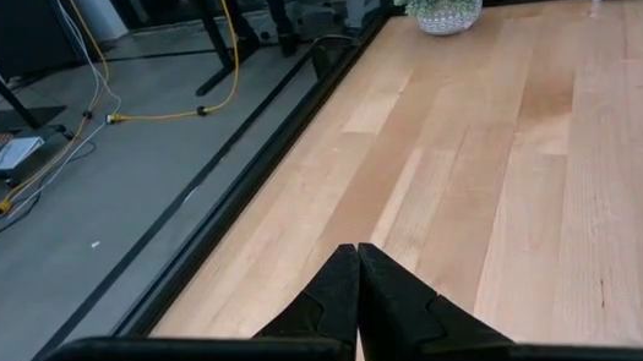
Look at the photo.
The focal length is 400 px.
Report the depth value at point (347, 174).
Around 42.1 centimeters
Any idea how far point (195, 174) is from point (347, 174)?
Around 191.6 centimeters
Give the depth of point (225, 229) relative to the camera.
Around 40.3 centimeters
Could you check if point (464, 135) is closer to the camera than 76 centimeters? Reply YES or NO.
YES
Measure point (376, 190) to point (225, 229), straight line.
Around 15.7 centimeters
